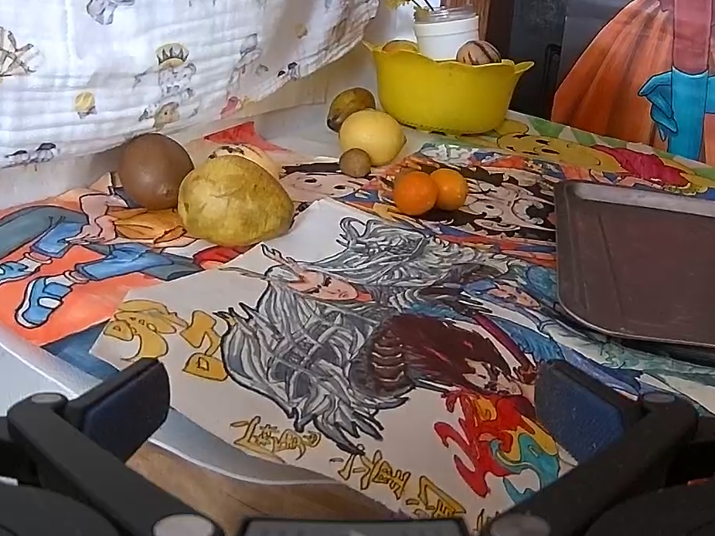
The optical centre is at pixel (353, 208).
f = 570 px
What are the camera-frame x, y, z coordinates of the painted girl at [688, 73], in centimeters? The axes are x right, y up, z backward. (61.8, 27.7, -90.0)
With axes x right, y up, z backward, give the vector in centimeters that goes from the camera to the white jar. (11.1, 23.3, -66.3)
